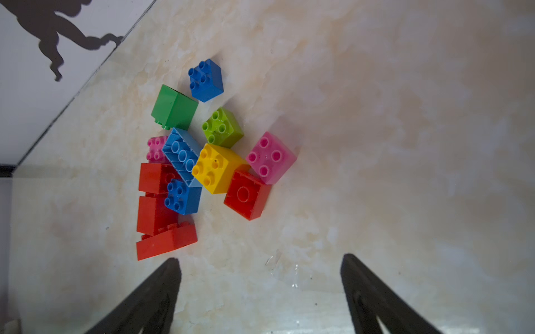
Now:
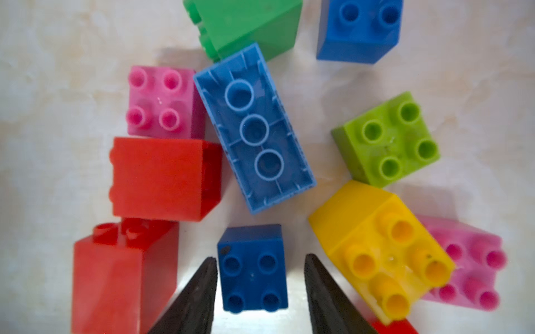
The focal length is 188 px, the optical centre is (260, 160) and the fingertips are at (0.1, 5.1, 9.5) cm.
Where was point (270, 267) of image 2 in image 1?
[180, 193]
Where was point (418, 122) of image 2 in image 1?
[218, 118]
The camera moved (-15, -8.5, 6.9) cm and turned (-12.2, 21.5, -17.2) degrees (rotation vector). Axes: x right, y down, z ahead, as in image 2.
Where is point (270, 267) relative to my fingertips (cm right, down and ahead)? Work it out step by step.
Match in image 1: (180, 193)
Lens distortion: small
With the camera's turn undone = (180, 193) rotated by (12.2, -21.5, 17.2) degrees = (74, 111)
Shift in x = 74 - 270 = -196 px
Pixels from centre = 74 - 260 = -186 px
Depth = (focal length × move right - pixels from centre × move ahead) / shift = (188 × (-15) - (-186) × 6.9) / (-196) = (-2820 - (-1283.4)) / (-196) = -1536.6 / (-196) = 7.8 cm
Right of the camera ≈ 0.4 cm
Down from the camera ≈ 4.2 cm
From the fingertips = (right, down, depth) - fingertips = (0.4, 4.2, 7.8) - (0.1, 5.1, 9.5) = (0.3, -0.9, -1.7) cm
Between the fingers? maybe
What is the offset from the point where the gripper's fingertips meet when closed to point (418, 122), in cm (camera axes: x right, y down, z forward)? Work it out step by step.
Match in image 1: (218, 118)
Lens distortion: small
With the camera's turn undone = (218, 118) rotated by (12.2, -21.5, 17.2) degrees = (152, 36)
Shift in x = 152 - 418 = -266 px
Pixels from centre = 152 - 260 = -108 px
Depth = (focal length × move right - pixels from centre × move ahead) / shift = (188 × (-15) - (-108) × 6.9) / (-266) = (-2820 - (-745.2)) / (-266) = -2074.8 / (-266) = 7.8 cm
Right of the camera = (x - centre x) × depth / focal length = (418 - 260) × 7.8 / 188 = 6.6 cm
Down from the camera = (y - centre y) × depth / focal length = (122 - 160) × 7.8 / 188 = -1.6 cm
From the fingertips = (right, down, depth) - fingertips = (6.6, -1.6, 7.8) - (0.1, 5.1, 9.5) = (6.5, -6.7, -1.7) cm
Between the fingers? no
